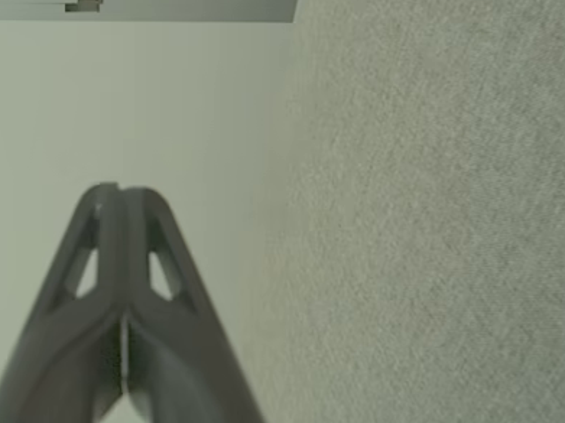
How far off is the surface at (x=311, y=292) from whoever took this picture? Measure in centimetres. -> 38.6 centimeters
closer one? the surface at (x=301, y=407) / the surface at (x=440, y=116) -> the surface at (x=440, y=116)
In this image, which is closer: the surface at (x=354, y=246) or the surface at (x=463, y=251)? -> the surface at (x=463, y=251)
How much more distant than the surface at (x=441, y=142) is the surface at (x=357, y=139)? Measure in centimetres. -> 6.7 centimeters
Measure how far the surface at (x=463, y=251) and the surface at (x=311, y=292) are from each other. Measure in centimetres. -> 15.1 centimeters
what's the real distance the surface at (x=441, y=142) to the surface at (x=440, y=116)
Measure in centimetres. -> 0.9 centimeters
